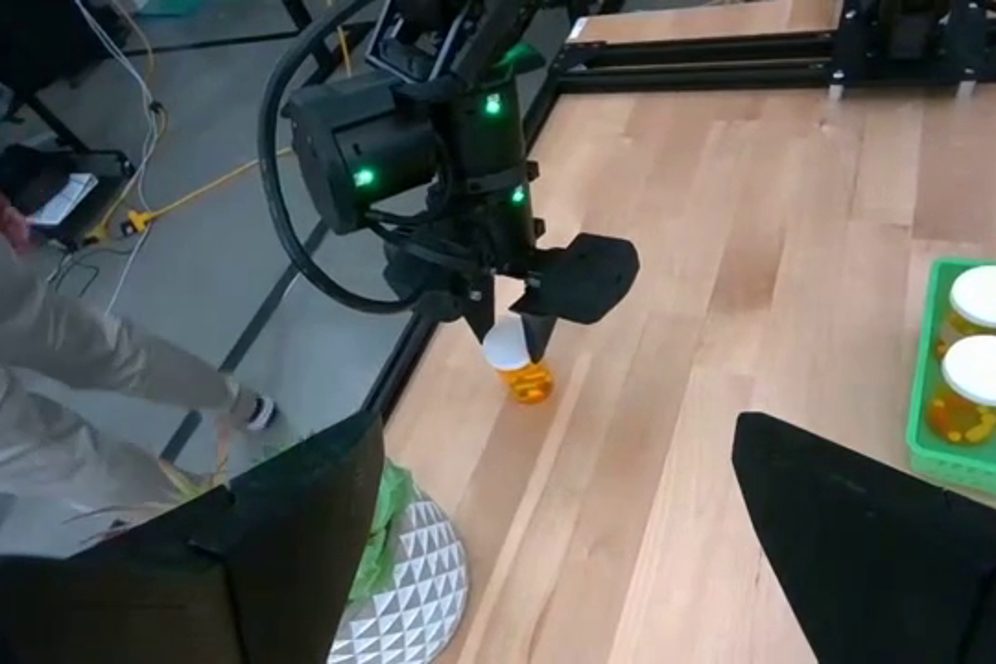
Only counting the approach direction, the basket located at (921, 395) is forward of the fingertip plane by 26.1 centimetres.
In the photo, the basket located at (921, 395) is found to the right of the gripper.
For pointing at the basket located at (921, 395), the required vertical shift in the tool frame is down.
